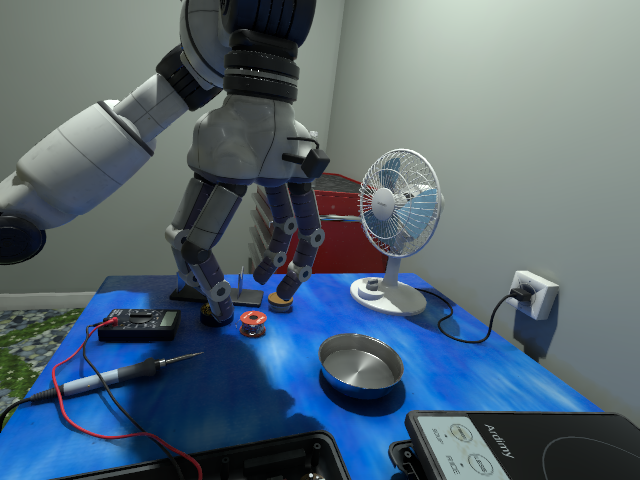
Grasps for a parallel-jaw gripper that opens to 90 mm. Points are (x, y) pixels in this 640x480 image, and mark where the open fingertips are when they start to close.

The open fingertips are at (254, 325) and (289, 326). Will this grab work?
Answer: No

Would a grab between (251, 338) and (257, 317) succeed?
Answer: Yes

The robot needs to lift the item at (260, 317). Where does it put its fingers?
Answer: [[234, 326], [270, 327]]

